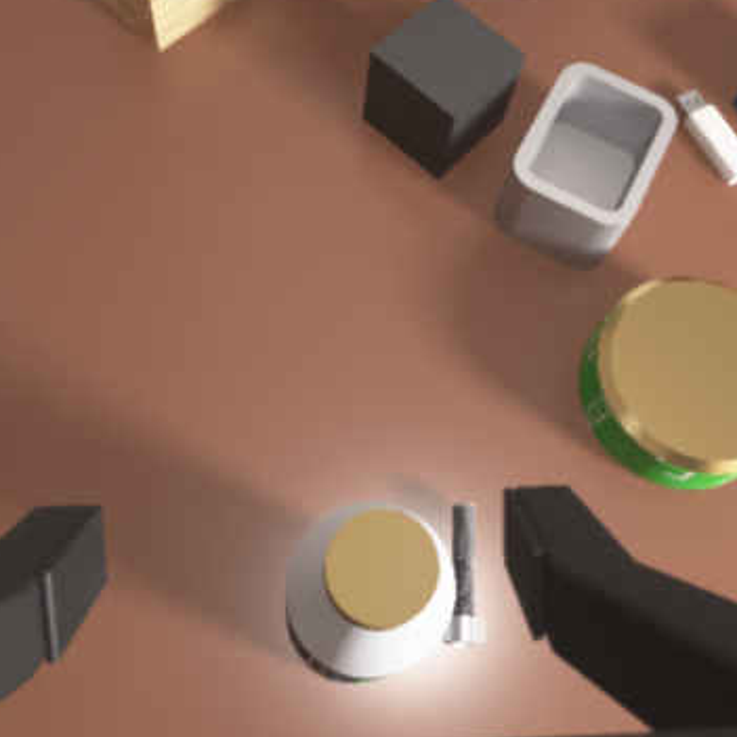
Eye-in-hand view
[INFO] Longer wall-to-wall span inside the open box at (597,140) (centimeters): 6
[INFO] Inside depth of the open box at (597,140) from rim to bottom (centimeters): 4
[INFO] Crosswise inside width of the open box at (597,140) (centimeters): 4
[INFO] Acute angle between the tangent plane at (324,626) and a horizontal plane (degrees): 64
